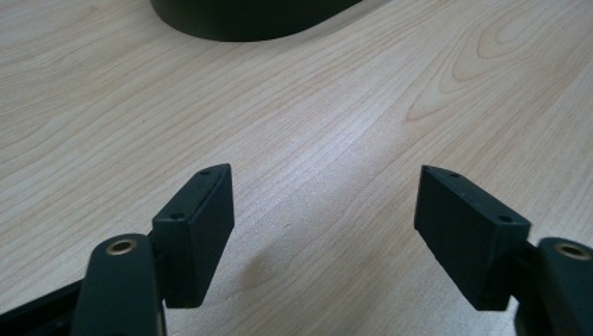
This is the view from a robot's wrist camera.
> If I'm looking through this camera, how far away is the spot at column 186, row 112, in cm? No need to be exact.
16
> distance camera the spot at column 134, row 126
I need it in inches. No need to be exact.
6
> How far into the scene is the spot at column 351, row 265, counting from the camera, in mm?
117
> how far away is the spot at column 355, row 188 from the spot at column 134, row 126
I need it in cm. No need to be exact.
12
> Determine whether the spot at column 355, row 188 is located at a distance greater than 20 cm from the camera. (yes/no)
No.
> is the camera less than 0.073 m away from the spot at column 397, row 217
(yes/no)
No.
